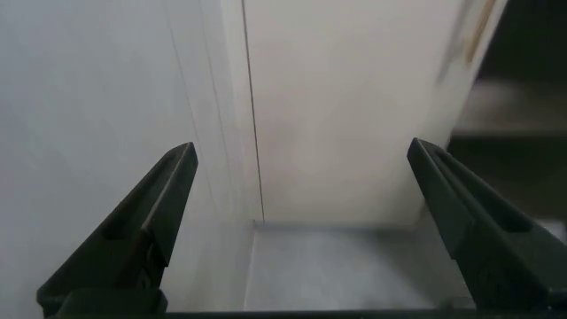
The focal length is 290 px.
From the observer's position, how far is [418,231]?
2.738 ft

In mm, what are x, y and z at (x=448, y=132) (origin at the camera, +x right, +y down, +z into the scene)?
(334, -63, 580)

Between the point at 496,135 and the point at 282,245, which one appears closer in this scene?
the point at 496,135

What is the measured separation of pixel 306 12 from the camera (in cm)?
44.9

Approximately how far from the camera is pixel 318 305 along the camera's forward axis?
2.358ft

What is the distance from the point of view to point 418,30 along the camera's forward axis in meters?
0.46

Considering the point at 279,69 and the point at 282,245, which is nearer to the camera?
the point at 279,69

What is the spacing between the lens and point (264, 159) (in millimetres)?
642

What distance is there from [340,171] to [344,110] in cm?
15.7

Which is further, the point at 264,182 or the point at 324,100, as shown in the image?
the point at 264,182

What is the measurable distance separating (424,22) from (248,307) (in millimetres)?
705

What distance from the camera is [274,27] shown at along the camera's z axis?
46.3 centimetres

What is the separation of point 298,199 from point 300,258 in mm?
195

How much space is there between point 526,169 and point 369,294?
468mm

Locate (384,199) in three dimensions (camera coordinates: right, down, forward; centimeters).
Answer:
(24.8, 8.9, 71.0)

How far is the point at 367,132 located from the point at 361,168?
97mm

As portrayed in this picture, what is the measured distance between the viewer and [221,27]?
45.6 cm

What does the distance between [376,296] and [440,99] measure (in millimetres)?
503

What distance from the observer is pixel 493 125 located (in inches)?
23.44

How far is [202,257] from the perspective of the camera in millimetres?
398

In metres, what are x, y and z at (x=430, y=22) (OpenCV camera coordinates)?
(0.231, -0.223, 0.451)
